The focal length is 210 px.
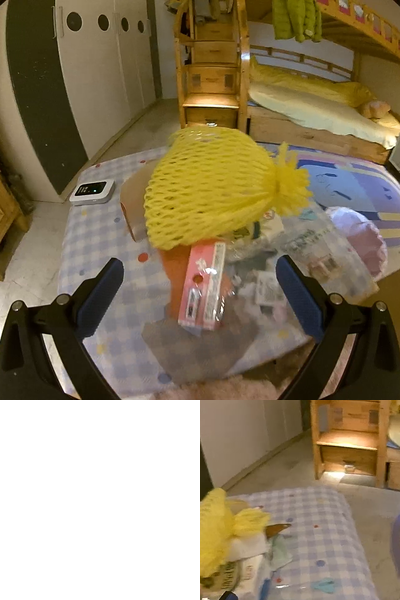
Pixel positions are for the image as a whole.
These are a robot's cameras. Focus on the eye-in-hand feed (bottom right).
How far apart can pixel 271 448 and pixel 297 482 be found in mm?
707

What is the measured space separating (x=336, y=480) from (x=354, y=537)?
1150mm

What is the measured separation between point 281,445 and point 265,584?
82.63 inches

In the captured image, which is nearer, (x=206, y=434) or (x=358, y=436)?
(x=206, y=434)

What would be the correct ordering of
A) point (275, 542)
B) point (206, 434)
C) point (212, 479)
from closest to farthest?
point (275, 542) → point (206, 434) → point (212, 479)

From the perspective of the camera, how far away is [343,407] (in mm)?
1554

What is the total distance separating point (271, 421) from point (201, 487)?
1003mm

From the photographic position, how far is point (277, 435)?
213.9cm

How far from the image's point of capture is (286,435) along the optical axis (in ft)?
7.589

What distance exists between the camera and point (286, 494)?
0.539 meters

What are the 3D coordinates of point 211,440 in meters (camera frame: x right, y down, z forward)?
(-0.618, -0.429, 1.370)

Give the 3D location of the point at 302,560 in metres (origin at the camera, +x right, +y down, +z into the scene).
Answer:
(0.004, 0.098, 0.341)

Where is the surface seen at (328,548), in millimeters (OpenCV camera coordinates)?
(49, 83, 359)

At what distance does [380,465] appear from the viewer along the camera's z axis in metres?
1.308

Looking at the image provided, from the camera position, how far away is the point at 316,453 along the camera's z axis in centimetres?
149.0

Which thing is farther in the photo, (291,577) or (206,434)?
(206,434)

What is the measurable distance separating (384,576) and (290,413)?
2030mm

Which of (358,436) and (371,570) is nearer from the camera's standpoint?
(371,570)

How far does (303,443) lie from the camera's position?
2.403 meters

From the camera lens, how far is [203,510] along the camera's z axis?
25.5cm

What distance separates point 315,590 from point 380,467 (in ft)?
3.919

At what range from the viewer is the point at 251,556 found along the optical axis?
0.289m

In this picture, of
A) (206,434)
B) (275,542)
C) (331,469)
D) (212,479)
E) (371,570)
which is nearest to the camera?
(275,542)
